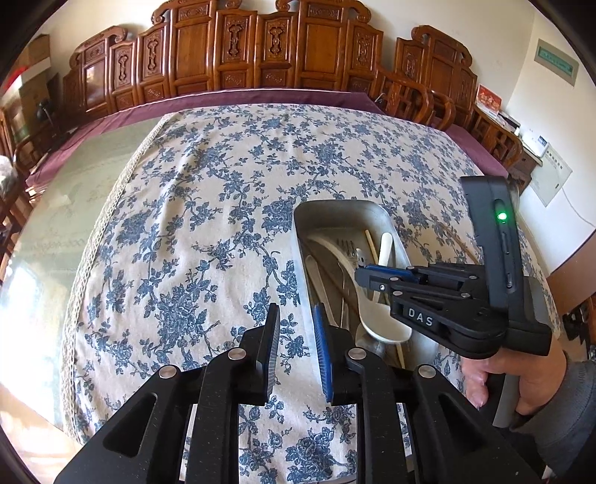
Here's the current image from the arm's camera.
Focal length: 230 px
Need the closer of the spot at pixel (361, 237) and the spot at pixel (258, 289) to the camera. Reply in plain English.
Of the spot at pixel (361, 237) and the spot at pixel (258, 289), nearest the camera position is the spot at pixel (258, 289).
Distance of the spot at pixel (179, 239) from the lens? Reply in plain English.
Seen from the camera, the spot at pixel (179, 239) lies at a depth of 283 millimetres.
how far away is the spot at pixel (232, 210) from the camera in this shot
Reply in plain English.
The range from the camera to the spot at pixel (232, 210) is 320 millimetres.
Is the spot at pixel (209, 103) nearer to the point the photo was taken from than the spot at pixel (282, 146)? Write 1 for yes and 0 for no.
0
